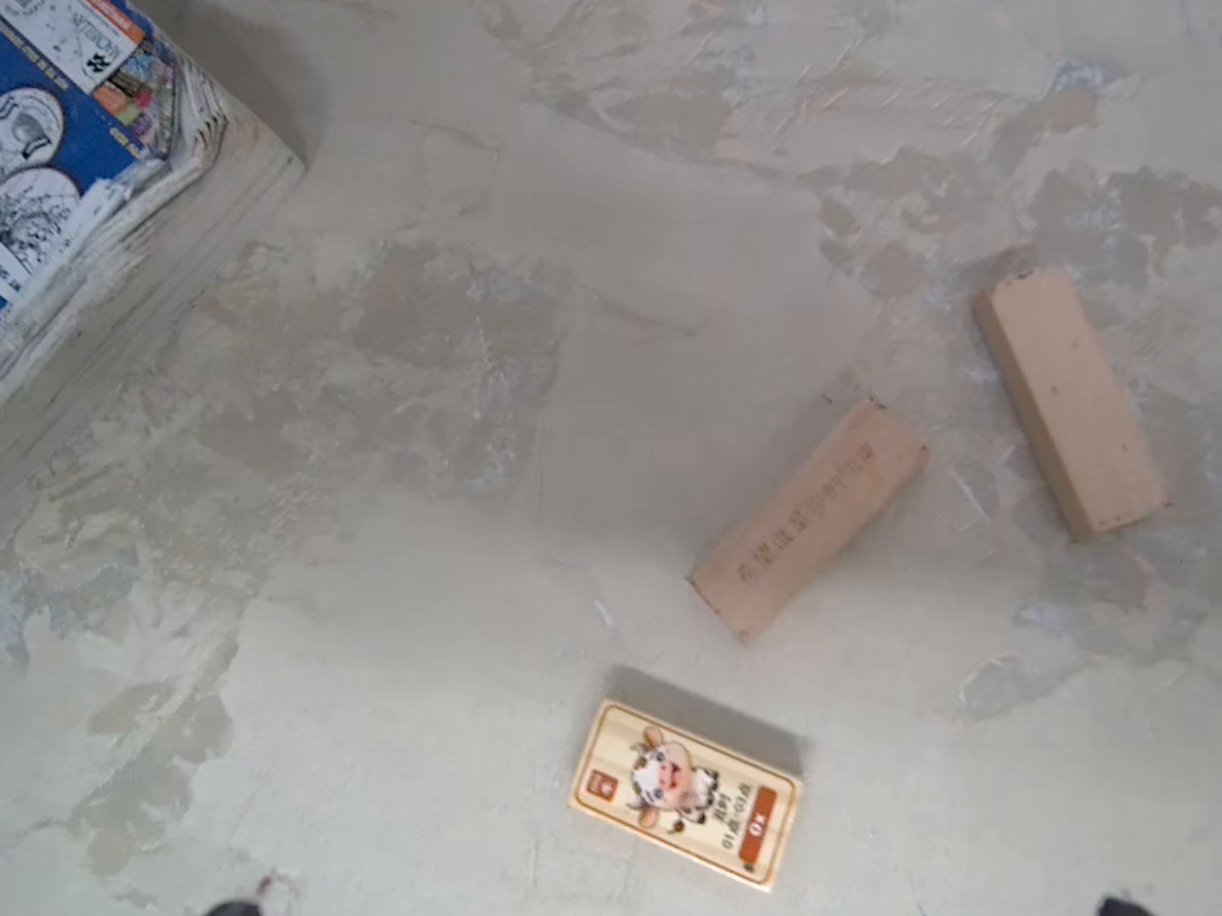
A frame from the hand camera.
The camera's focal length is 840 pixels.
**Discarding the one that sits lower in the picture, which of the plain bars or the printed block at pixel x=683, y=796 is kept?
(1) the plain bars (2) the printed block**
1

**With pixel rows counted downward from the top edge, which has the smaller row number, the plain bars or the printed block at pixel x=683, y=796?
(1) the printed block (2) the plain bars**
2

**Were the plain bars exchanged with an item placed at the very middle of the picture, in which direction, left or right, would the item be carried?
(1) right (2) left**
1

